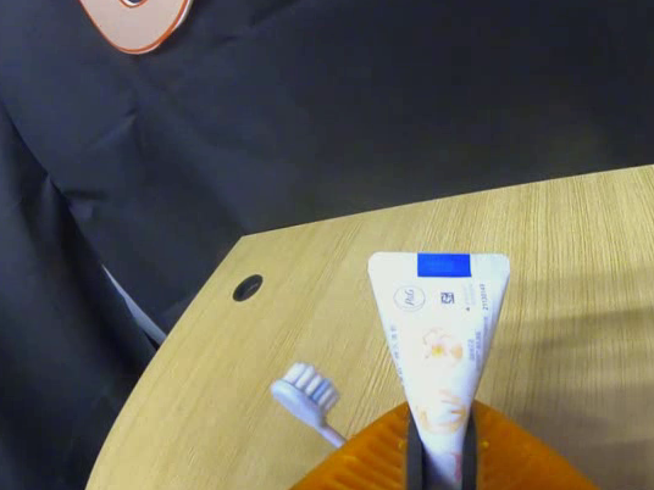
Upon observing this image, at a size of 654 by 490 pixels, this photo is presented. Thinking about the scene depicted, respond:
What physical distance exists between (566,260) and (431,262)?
0.242 meters

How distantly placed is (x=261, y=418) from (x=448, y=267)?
0.325 meters

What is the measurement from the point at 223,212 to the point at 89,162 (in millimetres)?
294

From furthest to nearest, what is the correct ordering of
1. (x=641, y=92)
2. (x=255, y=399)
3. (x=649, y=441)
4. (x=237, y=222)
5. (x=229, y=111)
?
(x=237, y=222)
(x=229, y=111)
(x=255, y=399)
(x=641, y=92)
(x=649, y=441)

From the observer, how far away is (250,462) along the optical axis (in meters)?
0.322

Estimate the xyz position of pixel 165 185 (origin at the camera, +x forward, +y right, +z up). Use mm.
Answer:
(641, -279, 114)

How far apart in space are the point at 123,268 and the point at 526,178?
0.756 metres

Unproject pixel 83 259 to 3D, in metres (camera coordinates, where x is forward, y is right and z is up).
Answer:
(0.744, -0.530, -0.022)

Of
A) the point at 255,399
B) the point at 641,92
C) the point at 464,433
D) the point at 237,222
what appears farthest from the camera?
the point at 237,222

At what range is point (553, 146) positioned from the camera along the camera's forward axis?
371 millimetres

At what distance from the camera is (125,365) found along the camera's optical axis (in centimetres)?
80.1

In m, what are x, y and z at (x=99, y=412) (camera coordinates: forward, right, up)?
(0.742, -0.560, -0.411)

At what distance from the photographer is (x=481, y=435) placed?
108 mm

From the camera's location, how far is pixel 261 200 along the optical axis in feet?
2.008

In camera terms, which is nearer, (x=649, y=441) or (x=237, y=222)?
(x=649, y=441)

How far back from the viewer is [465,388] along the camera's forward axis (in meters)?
0.111

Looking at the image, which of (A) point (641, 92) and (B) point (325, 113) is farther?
(B) point (325, 113)

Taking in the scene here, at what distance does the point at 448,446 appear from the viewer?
109 millimetres

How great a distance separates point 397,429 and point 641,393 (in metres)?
0.174

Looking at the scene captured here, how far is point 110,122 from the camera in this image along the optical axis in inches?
22.27

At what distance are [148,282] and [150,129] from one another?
1.172 feet

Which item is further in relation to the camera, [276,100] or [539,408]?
[276,100]

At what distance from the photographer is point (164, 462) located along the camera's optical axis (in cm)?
39.1
